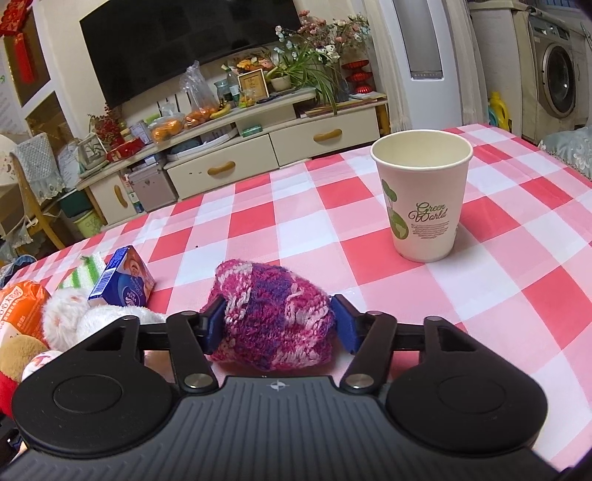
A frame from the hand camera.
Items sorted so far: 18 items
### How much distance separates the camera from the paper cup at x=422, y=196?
15.4 centimeters.

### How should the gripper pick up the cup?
Grip it gently around the sides and keep it upright, so its thin wall isn't crushed and anything inside doesn't spill.

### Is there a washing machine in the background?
Yes, there is a front-loading washing machine at the upper right.

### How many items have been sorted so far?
So far, 18 items have been sorted.

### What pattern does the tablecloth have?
The tablecloth has a red, pink and white checked pattern.

